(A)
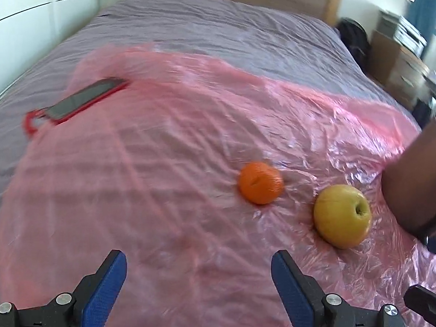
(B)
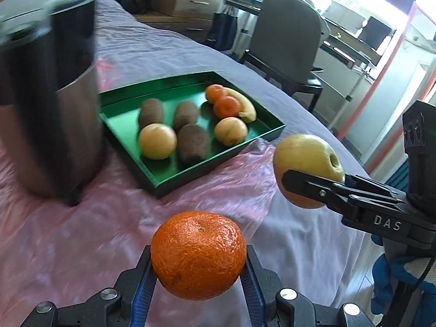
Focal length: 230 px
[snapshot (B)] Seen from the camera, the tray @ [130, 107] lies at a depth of fourteen inches.
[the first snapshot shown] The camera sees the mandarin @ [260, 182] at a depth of eight inches.
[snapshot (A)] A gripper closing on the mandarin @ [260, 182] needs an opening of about two inches.
